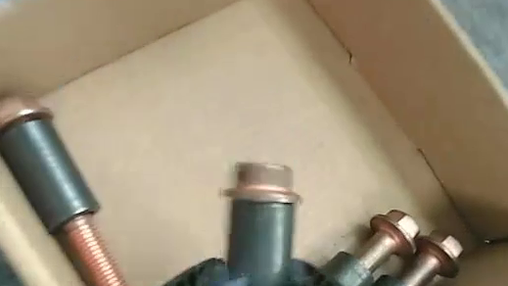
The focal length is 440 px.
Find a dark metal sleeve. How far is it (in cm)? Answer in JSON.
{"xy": [33, 152], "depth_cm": 13.9}
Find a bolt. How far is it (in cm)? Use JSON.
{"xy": [440, 251], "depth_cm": 17.3}
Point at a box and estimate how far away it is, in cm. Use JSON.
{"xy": [179, 65], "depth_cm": 18.1}
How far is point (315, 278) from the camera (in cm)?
11.3
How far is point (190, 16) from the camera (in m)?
0.179
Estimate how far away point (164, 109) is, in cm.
17.6
